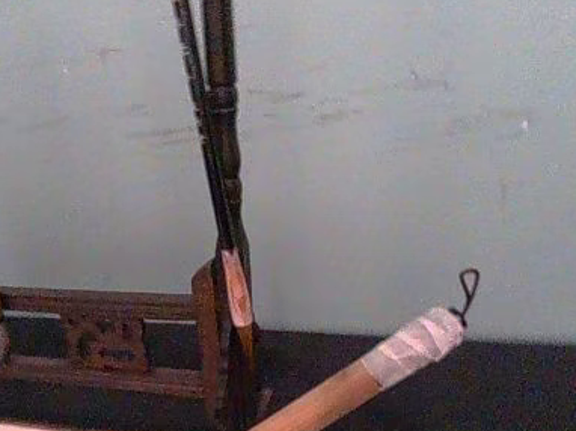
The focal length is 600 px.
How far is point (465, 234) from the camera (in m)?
0.411
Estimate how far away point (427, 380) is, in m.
0.390
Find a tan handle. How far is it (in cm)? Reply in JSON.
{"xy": [424, 341], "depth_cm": 19.6}
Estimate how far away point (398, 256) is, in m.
0.430
